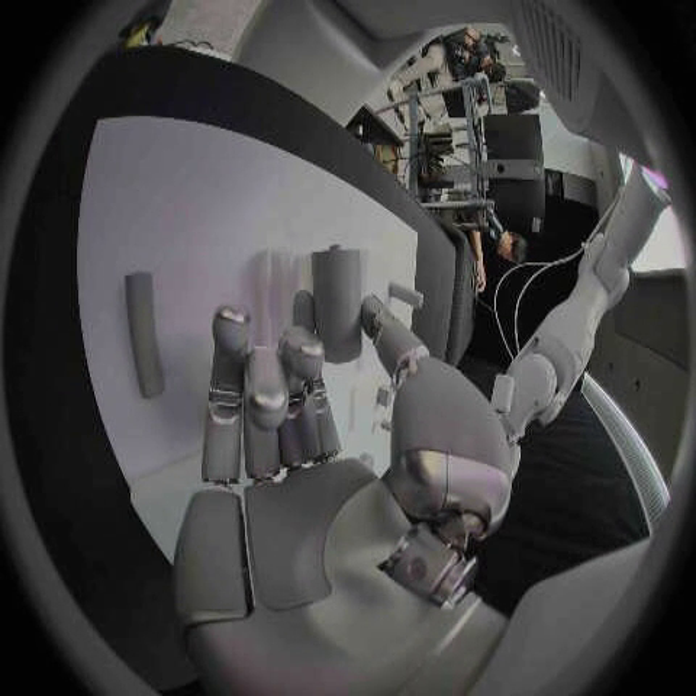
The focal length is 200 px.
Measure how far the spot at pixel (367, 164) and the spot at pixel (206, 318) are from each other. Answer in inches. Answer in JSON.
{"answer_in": 8.0}
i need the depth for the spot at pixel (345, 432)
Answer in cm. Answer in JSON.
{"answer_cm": 22.8}
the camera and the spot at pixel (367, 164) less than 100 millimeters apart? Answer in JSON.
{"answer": false}
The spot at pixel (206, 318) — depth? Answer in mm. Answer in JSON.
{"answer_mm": 99}
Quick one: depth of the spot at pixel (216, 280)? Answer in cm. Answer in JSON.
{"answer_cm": 9.9}
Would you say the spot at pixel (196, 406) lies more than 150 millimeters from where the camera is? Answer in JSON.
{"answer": false}
